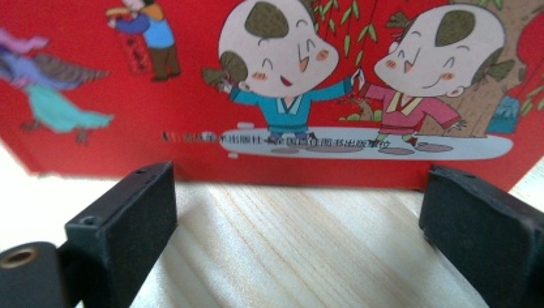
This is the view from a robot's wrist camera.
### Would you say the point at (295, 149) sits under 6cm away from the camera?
No

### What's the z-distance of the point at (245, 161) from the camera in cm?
8.6

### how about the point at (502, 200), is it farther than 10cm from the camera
No

